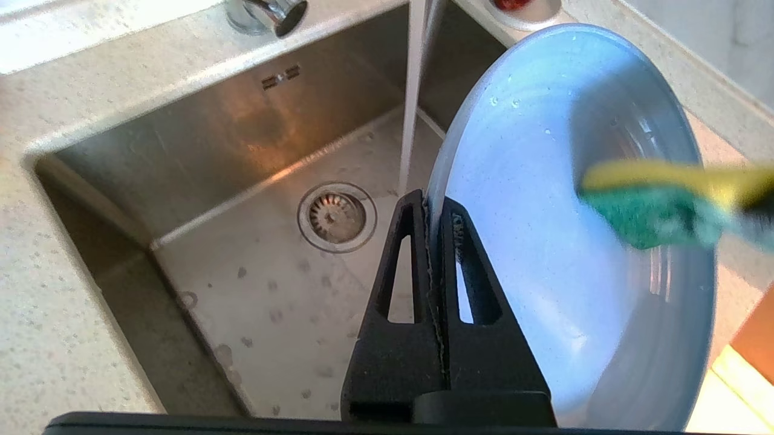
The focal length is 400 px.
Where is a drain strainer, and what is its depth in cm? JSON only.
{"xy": [337, 209], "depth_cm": 61.5}
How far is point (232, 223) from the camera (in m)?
0.590
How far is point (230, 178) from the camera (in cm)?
56.2
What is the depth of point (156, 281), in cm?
50.9
